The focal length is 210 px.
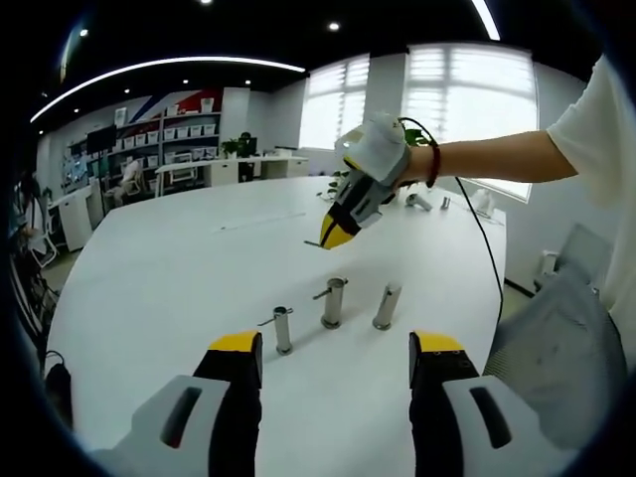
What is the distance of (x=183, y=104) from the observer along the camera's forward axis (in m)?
3.226

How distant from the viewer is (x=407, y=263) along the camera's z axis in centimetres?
41.6

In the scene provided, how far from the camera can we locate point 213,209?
61.7cm

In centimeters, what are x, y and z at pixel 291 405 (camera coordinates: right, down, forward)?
(-3.8, 15.2, 14.9)

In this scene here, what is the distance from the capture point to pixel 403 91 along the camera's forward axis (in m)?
2.130

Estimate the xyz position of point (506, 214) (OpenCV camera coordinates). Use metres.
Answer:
(1.807, -0.292, 1.618)

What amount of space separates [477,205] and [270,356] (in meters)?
1.412

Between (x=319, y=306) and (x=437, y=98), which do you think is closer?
(x=319, y=306)

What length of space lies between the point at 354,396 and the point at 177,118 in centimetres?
554.9

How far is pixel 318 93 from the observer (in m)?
3.381

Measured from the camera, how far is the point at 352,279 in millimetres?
350

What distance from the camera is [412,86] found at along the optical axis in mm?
2047

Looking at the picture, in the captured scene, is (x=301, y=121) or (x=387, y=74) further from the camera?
(x=301, y=121)

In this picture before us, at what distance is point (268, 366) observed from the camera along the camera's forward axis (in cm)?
18.7

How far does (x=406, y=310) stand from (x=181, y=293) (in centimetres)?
34.7

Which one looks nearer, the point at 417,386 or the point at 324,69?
the point at 417,386

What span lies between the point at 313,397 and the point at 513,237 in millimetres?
2396

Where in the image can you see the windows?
(467, 99)
